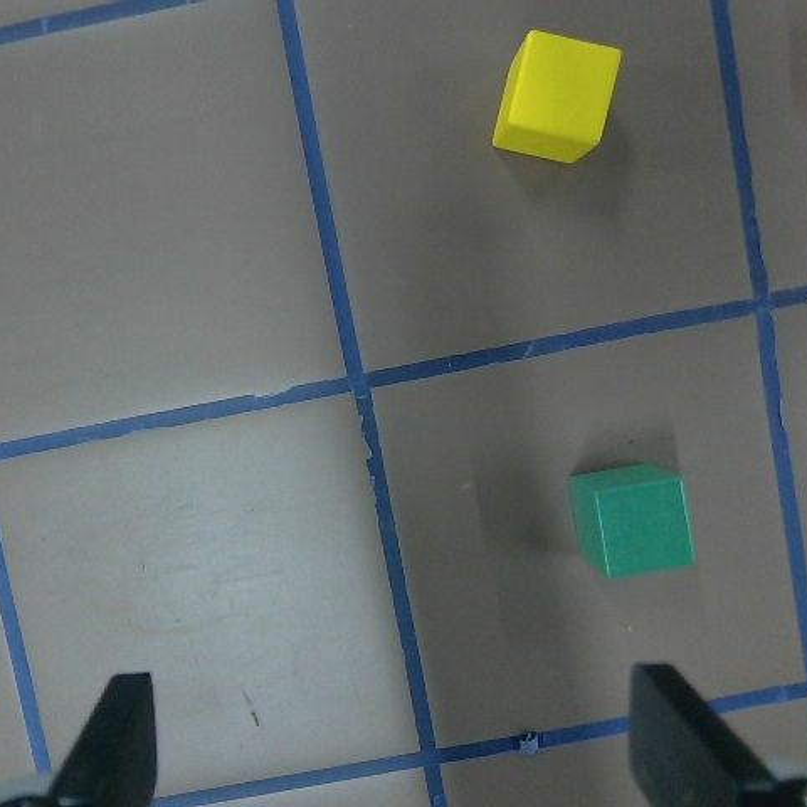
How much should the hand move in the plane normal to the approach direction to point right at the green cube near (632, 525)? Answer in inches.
The gripper should go 6.0 inches to the right and 1.4 inches down.
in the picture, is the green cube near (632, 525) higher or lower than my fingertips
The green cube near (632, 525) is higher in the picture.
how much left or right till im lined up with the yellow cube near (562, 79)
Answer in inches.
Approximately 4.2 inches to the right.
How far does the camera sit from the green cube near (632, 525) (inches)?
Depth: 16.6 inches.
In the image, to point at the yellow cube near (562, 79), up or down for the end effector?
Up from the camera's view.
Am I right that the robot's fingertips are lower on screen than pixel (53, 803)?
No.
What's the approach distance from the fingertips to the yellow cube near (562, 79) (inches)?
The yellow cube near (562, 79) is 10.4 inches ahead.
